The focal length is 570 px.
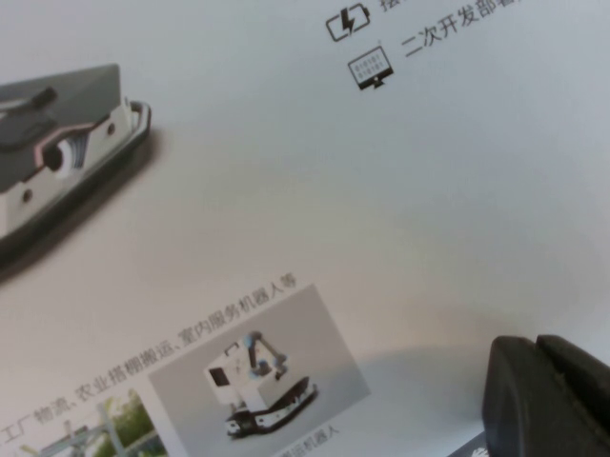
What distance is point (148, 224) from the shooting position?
0.118 m

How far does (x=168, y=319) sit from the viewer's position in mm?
117

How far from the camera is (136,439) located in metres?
0.115

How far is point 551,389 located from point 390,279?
0.042 metres

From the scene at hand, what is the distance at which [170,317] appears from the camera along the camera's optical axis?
0.385 ft

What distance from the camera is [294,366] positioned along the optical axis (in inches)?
4.73

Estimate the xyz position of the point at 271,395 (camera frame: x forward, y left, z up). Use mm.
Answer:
(119, 6, -33)

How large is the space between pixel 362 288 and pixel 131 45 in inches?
2.76

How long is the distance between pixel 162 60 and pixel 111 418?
74mm

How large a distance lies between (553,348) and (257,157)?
0.223 ft

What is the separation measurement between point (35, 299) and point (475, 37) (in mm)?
108

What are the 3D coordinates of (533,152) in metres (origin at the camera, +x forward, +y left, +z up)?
(0.128, -0.051, 0.018)

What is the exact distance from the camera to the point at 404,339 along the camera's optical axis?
12.2cm

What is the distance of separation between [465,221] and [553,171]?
23 mm

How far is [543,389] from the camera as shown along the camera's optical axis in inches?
3.48

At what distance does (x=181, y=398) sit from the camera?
117 mm

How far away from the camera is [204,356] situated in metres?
0.118

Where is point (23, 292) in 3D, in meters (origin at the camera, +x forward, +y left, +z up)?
(0.114, 0.055, -0.011)
